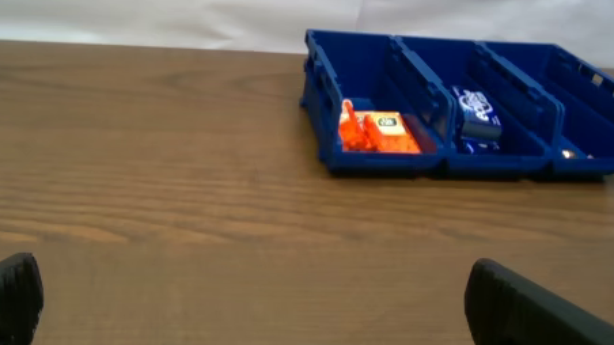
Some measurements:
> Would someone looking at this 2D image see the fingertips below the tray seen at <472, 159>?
yes
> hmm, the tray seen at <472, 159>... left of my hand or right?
right
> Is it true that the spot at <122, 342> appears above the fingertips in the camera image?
no
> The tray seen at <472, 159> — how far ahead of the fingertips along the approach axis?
26.9 centimeters
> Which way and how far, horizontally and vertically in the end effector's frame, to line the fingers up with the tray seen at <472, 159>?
18.1 centimeters right; 12.6 centimeters down
